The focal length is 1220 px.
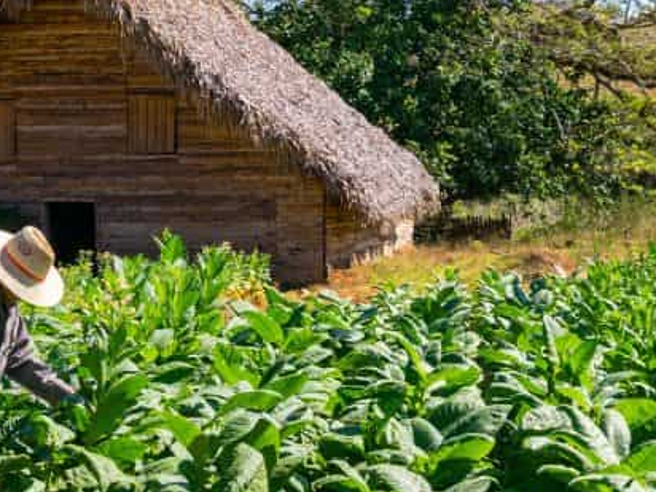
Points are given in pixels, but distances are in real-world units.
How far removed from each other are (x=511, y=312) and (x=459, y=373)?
1329 millimetres

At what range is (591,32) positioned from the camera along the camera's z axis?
2392cm

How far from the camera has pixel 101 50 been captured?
16.8 m

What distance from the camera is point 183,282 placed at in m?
6.45

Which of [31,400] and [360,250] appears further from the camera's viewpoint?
[360,250]

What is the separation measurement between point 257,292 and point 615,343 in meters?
8.77

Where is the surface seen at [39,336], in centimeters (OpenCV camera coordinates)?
(-134, 42, 559)

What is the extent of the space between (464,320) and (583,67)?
1857 centimetres

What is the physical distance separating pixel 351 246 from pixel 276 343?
1253 cm

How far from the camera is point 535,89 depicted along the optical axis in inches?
905

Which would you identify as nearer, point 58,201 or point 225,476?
point 225,476

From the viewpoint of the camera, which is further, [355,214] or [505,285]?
[355,214]

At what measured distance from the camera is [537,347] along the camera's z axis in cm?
479

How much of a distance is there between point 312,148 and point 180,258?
8.38 meters

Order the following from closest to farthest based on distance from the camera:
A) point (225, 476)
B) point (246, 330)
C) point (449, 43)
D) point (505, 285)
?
point (225, 476)
point (246, 330)
point (505, 285)
point (449, 43)

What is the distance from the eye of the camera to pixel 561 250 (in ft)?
61.4

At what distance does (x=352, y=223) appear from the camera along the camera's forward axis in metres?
17.6

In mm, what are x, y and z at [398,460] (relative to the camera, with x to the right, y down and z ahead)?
(206, 628, 3587)

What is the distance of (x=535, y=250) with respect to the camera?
1868 cm

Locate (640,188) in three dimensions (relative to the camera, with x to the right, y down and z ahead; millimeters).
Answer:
(5694, -1045, 22775)

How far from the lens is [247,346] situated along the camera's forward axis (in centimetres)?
509

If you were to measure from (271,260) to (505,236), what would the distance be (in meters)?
7.07

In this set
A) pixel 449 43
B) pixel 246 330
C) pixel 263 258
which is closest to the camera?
pixel 246 330
